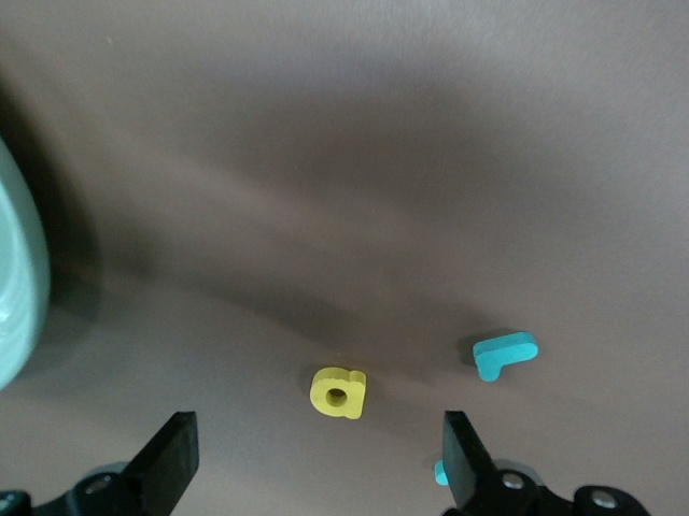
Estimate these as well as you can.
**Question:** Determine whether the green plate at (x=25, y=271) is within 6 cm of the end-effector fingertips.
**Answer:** No

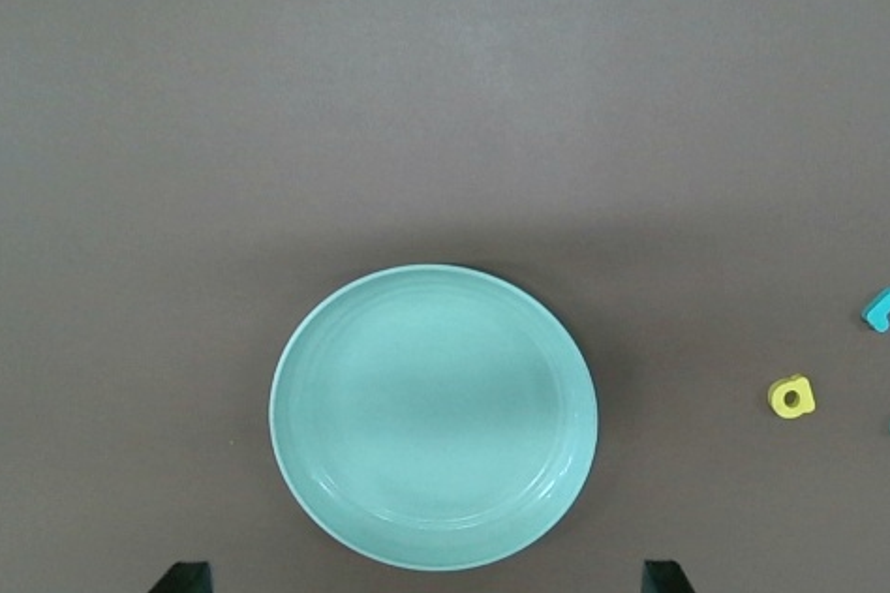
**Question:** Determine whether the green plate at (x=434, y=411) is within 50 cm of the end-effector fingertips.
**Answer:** Yes

